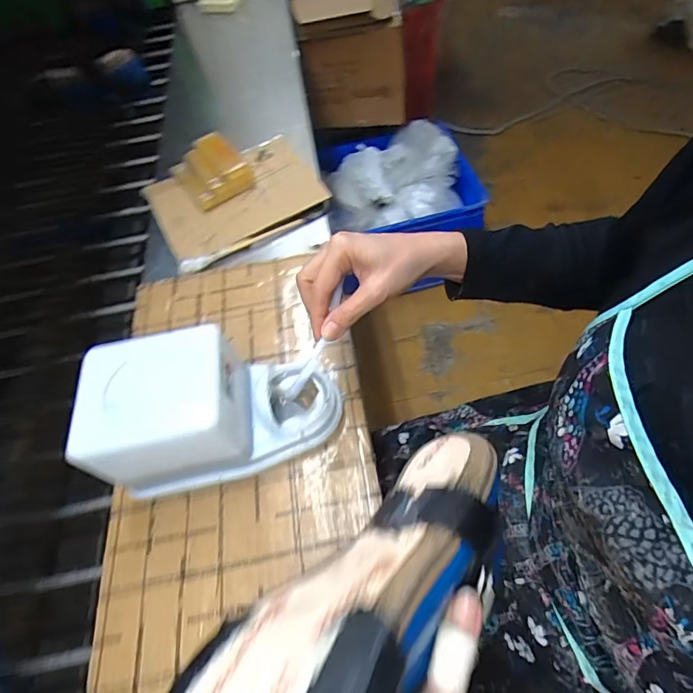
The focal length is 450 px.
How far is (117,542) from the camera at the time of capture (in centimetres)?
40.9

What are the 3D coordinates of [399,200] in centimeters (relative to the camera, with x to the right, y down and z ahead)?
(16.2, -43.0, 131.9)

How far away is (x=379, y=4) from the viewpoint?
43.60 inches

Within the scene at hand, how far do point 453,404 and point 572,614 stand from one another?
105.2 centimetres

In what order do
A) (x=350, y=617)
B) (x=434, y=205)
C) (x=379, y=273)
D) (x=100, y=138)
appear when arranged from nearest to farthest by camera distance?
(x=350, y=617), (x=379, y=273), (x=100, y=138), (x=434, y=205)

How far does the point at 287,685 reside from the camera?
16.9cm

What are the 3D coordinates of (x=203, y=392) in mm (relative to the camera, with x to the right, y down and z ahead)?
(-106, 35, 358)

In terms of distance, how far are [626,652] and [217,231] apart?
1.894 feet

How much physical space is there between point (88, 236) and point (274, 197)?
1.008ft

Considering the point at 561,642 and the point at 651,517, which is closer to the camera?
the point at 651,517

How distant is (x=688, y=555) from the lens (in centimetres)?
16.8

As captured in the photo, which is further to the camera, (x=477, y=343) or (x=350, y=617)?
(x=477, y=343)

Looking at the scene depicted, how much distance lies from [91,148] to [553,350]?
121.7 centimetres

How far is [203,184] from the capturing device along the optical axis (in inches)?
24.50

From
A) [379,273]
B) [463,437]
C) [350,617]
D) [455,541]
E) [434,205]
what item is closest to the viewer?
[350,617]

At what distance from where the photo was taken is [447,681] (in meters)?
0.209

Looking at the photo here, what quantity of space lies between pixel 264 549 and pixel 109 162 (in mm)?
736

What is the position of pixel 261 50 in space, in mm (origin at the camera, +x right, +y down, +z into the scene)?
(-187, -674, 1049)

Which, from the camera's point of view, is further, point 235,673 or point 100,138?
point 100,138

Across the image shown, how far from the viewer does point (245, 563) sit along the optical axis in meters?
0.381

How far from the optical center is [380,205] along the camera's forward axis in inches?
52.98

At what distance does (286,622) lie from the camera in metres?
0.195

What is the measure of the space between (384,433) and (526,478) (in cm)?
22.2
